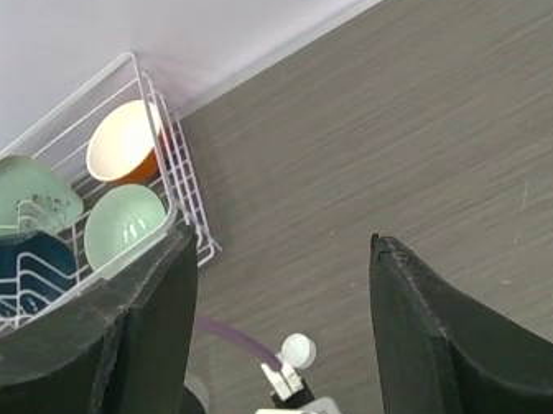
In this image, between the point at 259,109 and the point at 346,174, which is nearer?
the point at 346,174

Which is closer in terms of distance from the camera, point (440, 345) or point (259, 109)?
point (440, 345)

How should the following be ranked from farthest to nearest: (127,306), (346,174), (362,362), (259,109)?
(259,109)
(346,174)
(362,362)
(127,306)

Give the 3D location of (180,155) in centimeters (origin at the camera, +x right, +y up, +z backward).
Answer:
(-12.2, 6.7, -82.2)

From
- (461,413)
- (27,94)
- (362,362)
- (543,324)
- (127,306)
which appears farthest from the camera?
(27,94)

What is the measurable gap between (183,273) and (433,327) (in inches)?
2.49

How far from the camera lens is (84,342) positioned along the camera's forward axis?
84 millimetres

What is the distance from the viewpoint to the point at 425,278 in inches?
4.51

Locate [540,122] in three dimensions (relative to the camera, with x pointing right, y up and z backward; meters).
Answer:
(0.241, 0.077, -0.578)

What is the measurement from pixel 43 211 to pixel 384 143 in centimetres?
46.9

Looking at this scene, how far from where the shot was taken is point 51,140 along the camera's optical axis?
2.936 feet

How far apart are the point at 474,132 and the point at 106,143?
464 millimetres

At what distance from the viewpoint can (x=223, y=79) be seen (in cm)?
86.4

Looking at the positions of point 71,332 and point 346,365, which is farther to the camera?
point 346,365

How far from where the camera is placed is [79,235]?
33.60 inches

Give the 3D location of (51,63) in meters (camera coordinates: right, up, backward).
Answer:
(-0.283, 0.182, -0.809)

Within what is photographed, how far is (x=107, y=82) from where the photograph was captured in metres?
0.843

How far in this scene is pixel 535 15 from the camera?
62.4cm

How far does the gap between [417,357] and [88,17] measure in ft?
2.465

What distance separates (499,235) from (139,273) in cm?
49.4

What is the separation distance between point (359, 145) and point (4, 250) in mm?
432

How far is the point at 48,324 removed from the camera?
0.091 m

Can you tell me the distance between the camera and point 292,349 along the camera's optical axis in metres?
0.613
